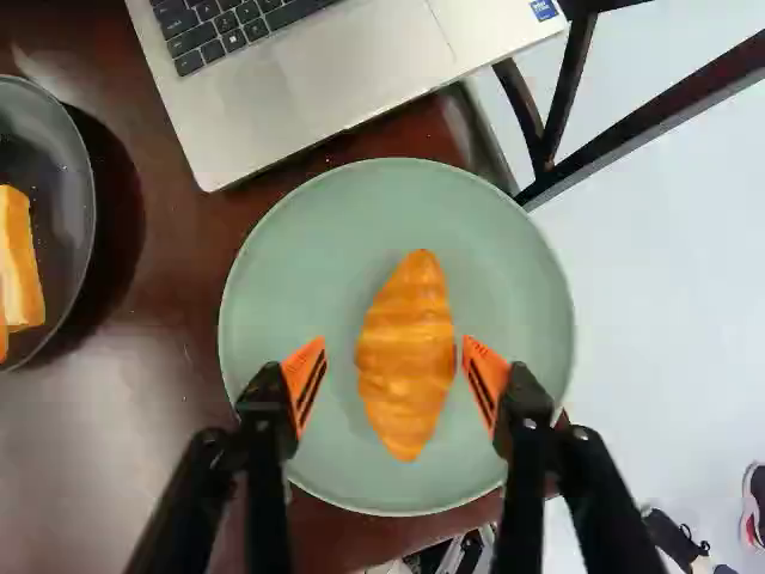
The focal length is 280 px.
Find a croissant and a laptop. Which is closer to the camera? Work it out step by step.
Croissant: at (407, 353), depth ≈ 17.2 cm
Laptop: at (299, 97), depth ≈ 21.0 cm
Comparison: 17.2 < 21.0
Closer to the camera: croissant
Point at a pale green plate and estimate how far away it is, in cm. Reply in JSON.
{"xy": [276, 264], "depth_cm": 20.8}
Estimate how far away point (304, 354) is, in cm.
16.7
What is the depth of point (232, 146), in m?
0.210
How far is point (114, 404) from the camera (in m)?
0.220
